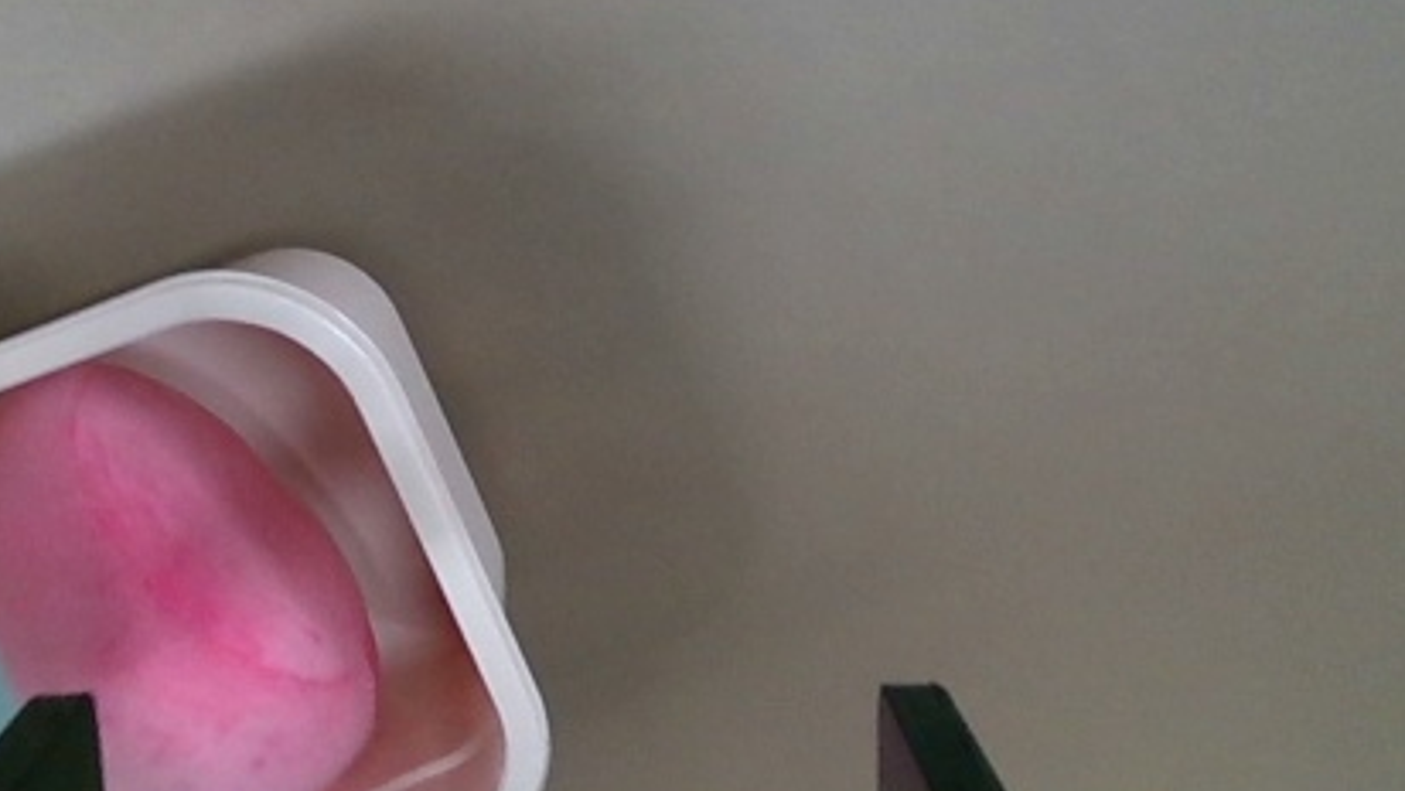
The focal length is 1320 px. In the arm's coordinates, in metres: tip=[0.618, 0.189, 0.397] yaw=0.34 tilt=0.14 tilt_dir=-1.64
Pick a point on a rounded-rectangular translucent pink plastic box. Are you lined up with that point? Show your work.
Rounded-rectangular translucent pink plastic box: at (448, 721)
Spot straight below the gripper: (598, 150)
Offset right in the picture ≈ -0.058 m
Offset up in the picture ≈ -0.213 m
Picture right, in the arm's axes = (cos(yaw), sin(yaw)) = (cos(0.34), sin(0.34)) = (0.943, 0.333)
Picture up, in the arm's axes = (-sin(yaw), cos(yaw)) = (-0.333, 0.943)
Move = offset right × picture right + offset up × picture up = -0.058 × (0.943, 0.333) + (-0.213) × (-0.333, 0.943) = (0.016, -0.220) m
New position = tip + move = (0.618, 0.189) + (0.016, -0.220) = (0.634, -0.031) m
Length of the move = √(0.016² + (-0.220)²) = 0.221 m
Lined up (within 0.02 m)? 0.221 ≥ 0.02, so no
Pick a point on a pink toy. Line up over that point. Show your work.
Pink toy: at (138, 567)
Spot straight below the gripper: (598, 150)
Offset right in the picture ≈ -0.158 m
Offset up in the picture ≈ -0.125 m
Picture right, in the arm's axes = (cos(yaw), sin(yaw)) = (cos(0.34), sin(0.34)) = (0.943, 0.333)
Picture up, in the arm's axes = (-sin(yaw), cos(yaw)) = (-0.333, 0.943)
Move = offset right × picture right + offset up × picture up = -0.158 × (0.943, 0.333) + (-0.125) × (-0.333, 0.943) = (-0.107, -0.170) m
New position = tip + move = (0.618, 0.189) + (-0.107, -0.170) = (0.511, 0.019) m
Length of the move = √((-0.107)² + (-0.170)²) = 0.201 m
Lined up already (within 0.02 m)? 0.201 ≥ 0.02, so no
